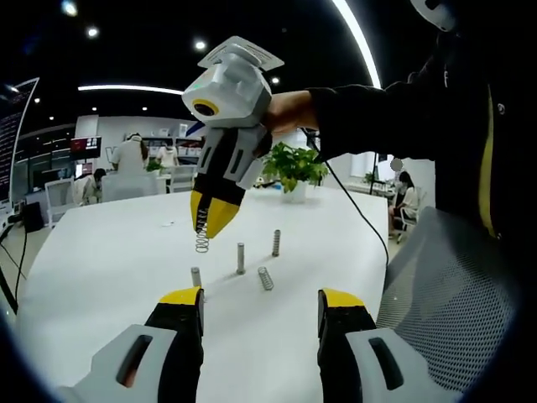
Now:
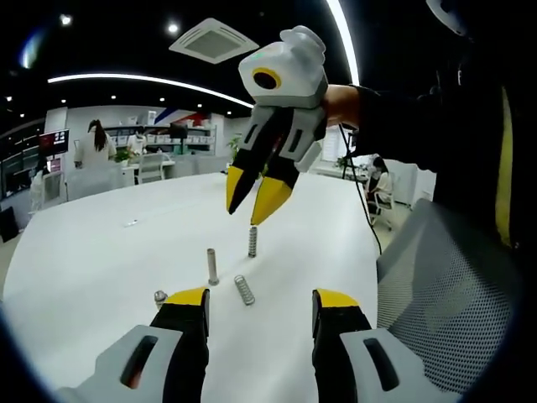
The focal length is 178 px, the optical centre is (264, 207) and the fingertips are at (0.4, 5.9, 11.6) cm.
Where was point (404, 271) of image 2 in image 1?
[409, 277]
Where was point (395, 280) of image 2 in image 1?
[400, 285]
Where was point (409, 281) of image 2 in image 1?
[411, 285]
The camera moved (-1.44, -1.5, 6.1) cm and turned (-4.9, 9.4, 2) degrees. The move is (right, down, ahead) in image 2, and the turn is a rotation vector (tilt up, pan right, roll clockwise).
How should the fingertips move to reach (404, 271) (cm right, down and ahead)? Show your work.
In image 1: (409, 277)
Lens distortion: significant, but it mostly cancels in the depth
Corrected for the turn = (409, 277) rotated by (4.9, -9.4, -2) degrees = (365, 250)
Shift in x = 365 − 404 = -39 px
Pixels from centre = 365 − 264 = 101 px
Depth = (focal length × move right − pixels from centre × move ahead) ÷ shift = (178 × (-1.44) − 101 × 6.1) ÷ (-39) = (-256.32 − 616.1) ÷ (-39) = -872.42 ÷ (-39) = 22.4 cm
Right of the camera ≈ 24.4 cm
Down from the camera ≈ 11.2 cm
Offset = (right, down, depth) − fingertips = (24.4, 11.2, 22.4) − (0.4, 5.9, 11.6) = (24.0, 5.3, 10.8) cm
Is that point where the fingertips would close? no
